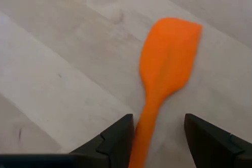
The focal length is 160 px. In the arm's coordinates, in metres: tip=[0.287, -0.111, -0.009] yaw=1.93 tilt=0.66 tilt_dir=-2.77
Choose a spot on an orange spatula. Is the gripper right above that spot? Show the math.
Orange spatula: pixel (169, 51)
Going straight down, the gripper lands at: (157, 119)
Gap right in the picture: about 0.010 m
Gap up in the picture: about 0.049 m
Picture right, in the arm's axes = (cos(yaw), sin(yaw)) = (cos(1.93), sin(1.93)) = (-0.352, 0.936)
Picture up, in the arm's axes = (-sin(yaw), cos(yaw)) = (-0.936, -0.352)
Move = gap right * picture right + gap up * picture up = 0.010 * (-0.352, 0.936) + 0.049 * (-0.936, -0.352) = (-0.049, -0.008) m
Goal = tip + move = (0.287, -0.111) + (-0.049, -0.008) = (0.238, -0.119) m
Length of the move = sqrt((-0.049)^2 + (-0.008)^2) = 0.050 m
Lined up (within 0.02 m)? 0.050 >= 0.02, so no
